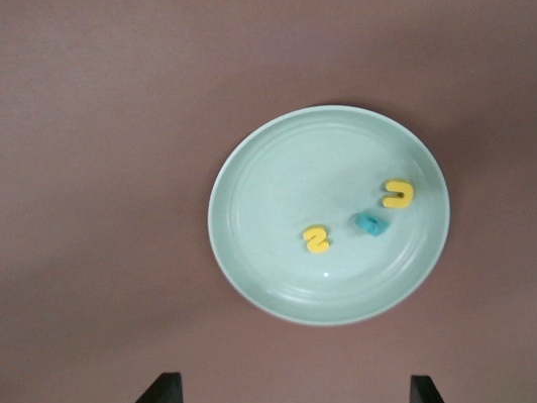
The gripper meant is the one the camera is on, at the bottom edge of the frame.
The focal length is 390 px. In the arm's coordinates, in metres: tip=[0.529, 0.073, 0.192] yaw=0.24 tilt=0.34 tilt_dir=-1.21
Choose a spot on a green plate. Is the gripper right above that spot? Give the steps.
Green plate: at (274, 191)
Going straight down, the gripper lands at: (300, 212)
Gap right in the image ≈ -0.021 m
Gap up in the image ≈ 0.020 m
Image right, in the arm's axes = (cos(yaw), sin(yaw)) = (cos(0.24), sin(0.24)) = (0.971, 0.238)
Image up, in the arm's axes = (-sin(yaw), cos(yaw)) = (-0.238, 0.971)
Move = gap right × image right + gap up × image up = -0.021 × (0.971, 0.238) + 0.020 × (-0.238, 0.971) = (-0.025, 0.014) m
Target = tip + move = (0.529, 0.073) + (-0.025, 0.014) = (0.504, 0.087) m
Length of the move = √((-0.025)² + 0.014²) = 0.029 m
Lined up (within 0.02 m)? 0.029 ≥ 0.02, so no
